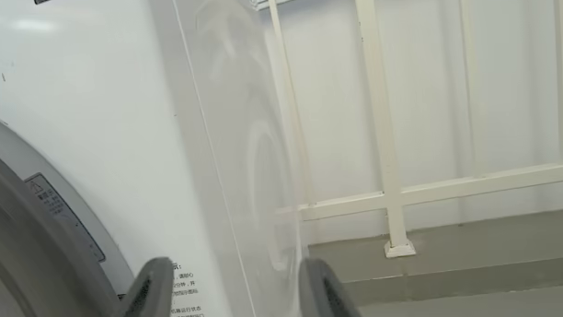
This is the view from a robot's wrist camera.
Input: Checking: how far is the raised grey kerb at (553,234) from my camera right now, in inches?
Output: Estimated at 42.2 in.
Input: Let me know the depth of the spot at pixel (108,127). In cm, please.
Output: 27.3 cm from the camera.
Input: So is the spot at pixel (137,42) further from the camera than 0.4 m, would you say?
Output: nope
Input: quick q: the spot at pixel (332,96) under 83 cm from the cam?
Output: nope
